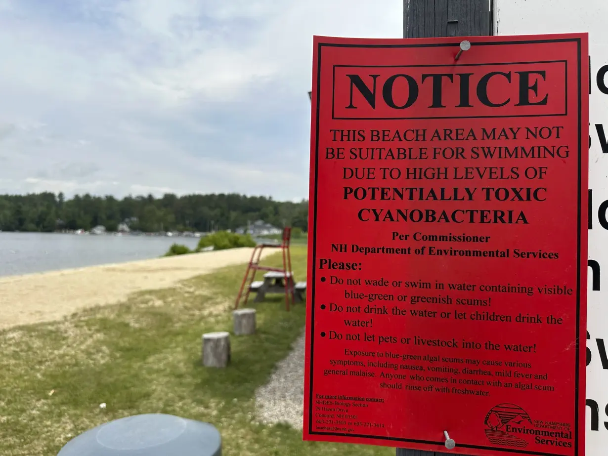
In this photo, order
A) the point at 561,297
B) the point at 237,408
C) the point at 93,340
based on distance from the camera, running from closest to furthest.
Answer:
the point at 561,297
the point at 237,408
the point at 93,340

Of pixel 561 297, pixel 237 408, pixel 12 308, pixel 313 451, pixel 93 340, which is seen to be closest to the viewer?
pixel 561 297

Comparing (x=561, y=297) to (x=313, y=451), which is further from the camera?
(x=313, y=451)

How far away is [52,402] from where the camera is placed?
14.2ft

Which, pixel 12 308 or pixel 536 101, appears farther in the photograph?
pixel 12 308

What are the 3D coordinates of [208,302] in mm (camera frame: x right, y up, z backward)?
(-2420, -1888, -10133)

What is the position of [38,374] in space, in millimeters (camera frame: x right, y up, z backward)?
(-3370, -1859, -5090)

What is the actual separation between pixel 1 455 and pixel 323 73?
4.06 meters

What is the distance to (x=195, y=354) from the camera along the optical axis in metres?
5.94

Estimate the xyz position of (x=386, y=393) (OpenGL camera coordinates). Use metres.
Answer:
(0.29, -0.58, -1.40)

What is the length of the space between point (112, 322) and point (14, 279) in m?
7.21

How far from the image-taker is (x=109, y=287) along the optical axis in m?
11.6

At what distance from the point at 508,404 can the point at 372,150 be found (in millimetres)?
974

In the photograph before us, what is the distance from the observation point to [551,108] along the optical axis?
134cm

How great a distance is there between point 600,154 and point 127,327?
7.63 m

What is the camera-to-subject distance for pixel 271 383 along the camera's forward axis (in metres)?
4.99

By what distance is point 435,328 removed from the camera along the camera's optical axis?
1.37 m

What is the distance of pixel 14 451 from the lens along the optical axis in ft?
11.1

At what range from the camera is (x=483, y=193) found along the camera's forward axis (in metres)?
1.36

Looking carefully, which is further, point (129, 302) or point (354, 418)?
point (129, 302)

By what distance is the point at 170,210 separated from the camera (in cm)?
6153

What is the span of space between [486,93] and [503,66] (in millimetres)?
104

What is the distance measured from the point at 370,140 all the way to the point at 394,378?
0.84 meters
